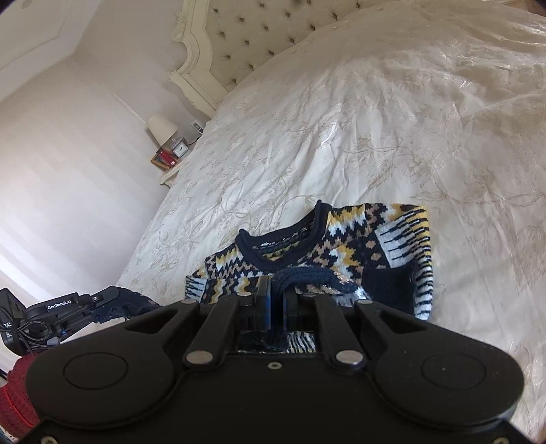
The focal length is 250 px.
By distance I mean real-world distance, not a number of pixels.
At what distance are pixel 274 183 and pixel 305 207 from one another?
14.0 centimetres

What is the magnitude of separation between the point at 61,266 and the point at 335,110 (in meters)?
1.595

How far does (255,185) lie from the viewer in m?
0.589

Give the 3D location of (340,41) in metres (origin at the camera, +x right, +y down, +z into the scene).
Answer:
(0.289, -0.829, 0.901)

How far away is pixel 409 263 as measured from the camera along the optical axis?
242 mm

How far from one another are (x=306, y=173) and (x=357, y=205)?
15.5cm

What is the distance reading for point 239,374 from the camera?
52mm

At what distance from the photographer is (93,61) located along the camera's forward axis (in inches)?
54.75

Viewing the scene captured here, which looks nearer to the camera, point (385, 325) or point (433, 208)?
point (385, 325)

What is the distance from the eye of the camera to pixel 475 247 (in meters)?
0.197

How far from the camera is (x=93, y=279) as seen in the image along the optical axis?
4.082ft

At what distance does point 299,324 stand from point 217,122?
1328 mm

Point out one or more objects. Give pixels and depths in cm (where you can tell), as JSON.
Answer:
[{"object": "red knit sleeve", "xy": [15, 396]}, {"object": "cream bedspread", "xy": [392, 119], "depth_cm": 41.4}, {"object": "sweater", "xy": [345, 252], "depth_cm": 30.9}]

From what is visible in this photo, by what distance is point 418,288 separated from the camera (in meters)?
0.215

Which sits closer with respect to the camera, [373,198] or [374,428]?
[374,428]

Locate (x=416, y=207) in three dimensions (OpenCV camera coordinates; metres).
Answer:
(0.164, -0.021, 0.263)

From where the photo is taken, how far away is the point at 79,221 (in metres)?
1.259
